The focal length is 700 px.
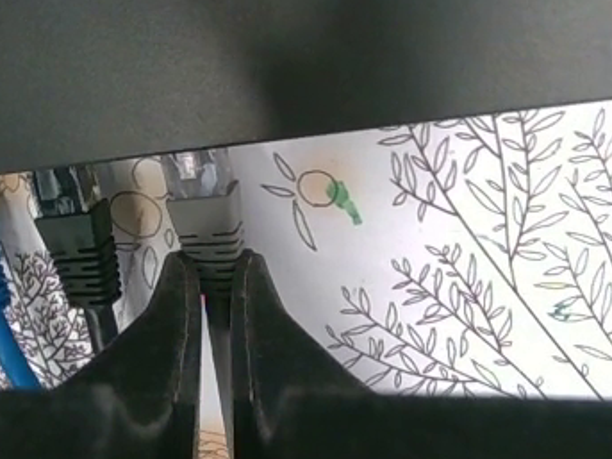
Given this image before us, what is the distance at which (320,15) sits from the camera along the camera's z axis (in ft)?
0.362

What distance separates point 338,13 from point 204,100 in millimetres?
26

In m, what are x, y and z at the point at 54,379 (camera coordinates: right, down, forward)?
(-0.065, 0.039, 0.178)

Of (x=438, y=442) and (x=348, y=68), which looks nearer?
(x=438, y=442)

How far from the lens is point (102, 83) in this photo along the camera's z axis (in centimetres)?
11.7

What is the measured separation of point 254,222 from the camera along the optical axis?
0.500 feet

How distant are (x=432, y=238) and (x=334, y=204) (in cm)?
2.1

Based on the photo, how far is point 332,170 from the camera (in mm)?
146

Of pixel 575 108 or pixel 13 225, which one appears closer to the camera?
pixel 575 108

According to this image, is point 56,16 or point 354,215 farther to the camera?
point 354,215

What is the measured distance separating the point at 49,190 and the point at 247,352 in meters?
0.068

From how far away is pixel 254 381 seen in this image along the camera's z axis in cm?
8.2

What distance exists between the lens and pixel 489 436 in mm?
36

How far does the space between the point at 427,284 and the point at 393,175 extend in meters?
0.025

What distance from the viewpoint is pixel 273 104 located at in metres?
0.116

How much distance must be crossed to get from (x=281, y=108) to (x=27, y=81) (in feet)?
0.148

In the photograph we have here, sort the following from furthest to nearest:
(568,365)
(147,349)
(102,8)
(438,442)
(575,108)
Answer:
(568,365)
(575,108)
(102,8)
(147,349)
(438,442)

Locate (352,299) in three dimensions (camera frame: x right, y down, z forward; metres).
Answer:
(0.010, 0.015, 0.156)

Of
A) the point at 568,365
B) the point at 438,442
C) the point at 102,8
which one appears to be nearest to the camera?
the point at 438,442

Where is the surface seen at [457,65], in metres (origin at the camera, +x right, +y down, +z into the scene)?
(0.024, -0.026, 0.111)

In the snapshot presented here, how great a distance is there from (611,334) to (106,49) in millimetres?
114

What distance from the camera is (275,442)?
1.57 inches

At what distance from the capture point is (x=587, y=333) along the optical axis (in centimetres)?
15.2
